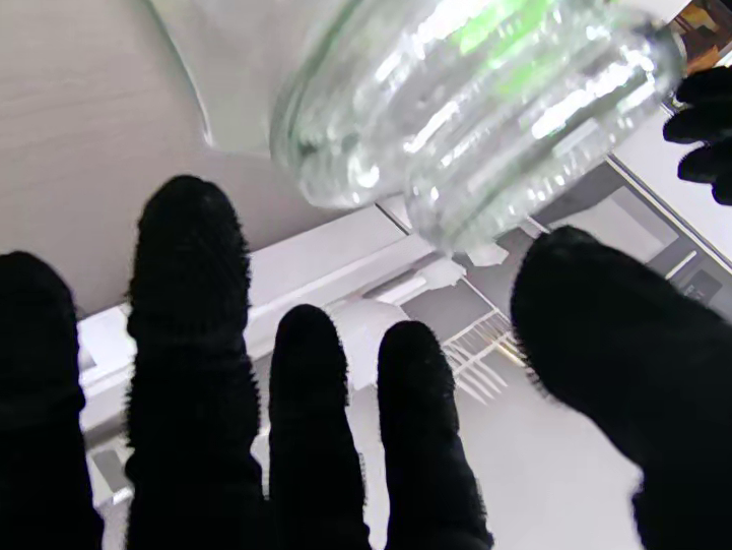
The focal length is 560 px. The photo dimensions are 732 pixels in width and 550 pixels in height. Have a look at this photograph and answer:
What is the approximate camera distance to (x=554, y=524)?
48.6 cm

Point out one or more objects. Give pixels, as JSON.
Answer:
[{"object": "jar", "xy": [466, 83]}]

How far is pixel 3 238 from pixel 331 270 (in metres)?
0.324

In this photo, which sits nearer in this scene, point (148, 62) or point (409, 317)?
point (148, 62)

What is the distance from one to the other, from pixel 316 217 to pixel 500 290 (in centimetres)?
22.4

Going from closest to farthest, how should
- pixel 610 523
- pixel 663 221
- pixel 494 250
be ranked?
pixel 610 523 < pixel 494 250 < pixel 663 221

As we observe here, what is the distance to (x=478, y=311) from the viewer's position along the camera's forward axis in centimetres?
61.5

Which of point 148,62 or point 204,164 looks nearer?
point 148,62

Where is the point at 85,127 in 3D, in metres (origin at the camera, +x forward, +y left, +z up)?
(0.270, 0.144, 0.076)

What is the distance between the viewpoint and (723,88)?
291 millimetres

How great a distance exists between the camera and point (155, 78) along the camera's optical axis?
27.6cm

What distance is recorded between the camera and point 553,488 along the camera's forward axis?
51.0cm

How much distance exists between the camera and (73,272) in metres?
0.373

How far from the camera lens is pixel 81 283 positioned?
0.392 meters

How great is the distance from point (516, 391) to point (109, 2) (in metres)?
0.483

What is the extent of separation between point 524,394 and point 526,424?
3.3 cm

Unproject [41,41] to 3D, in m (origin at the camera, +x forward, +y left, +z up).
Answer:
(0.215, 0.134, 0.097)

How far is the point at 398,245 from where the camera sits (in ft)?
2.076
